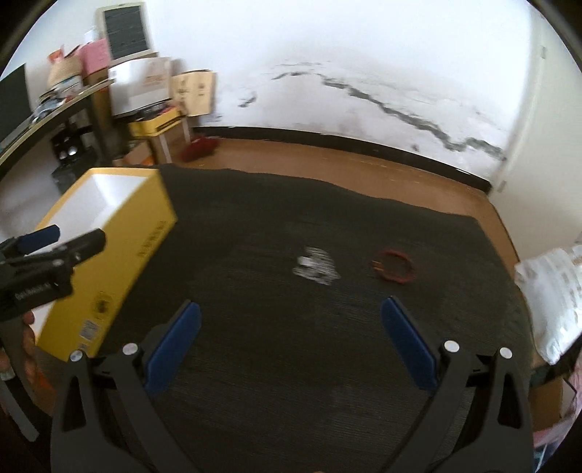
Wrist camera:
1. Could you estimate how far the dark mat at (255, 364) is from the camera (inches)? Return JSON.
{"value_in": 8.7}
